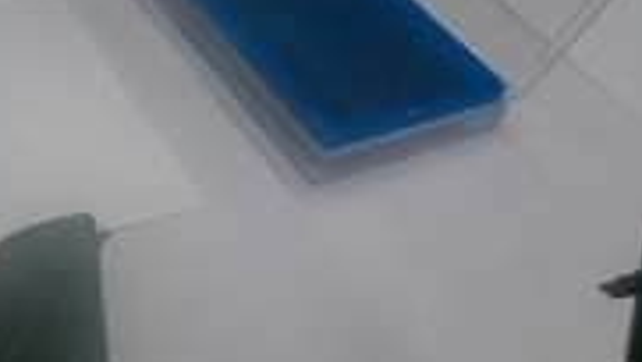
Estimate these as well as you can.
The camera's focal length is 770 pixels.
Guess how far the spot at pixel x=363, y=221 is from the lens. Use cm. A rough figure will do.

23

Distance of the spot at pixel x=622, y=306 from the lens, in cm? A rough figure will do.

24

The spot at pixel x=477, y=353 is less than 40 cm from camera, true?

yes

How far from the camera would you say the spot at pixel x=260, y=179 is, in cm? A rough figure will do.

23

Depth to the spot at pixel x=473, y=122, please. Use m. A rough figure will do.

0.27

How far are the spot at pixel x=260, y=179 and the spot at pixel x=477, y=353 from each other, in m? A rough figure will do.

0.08

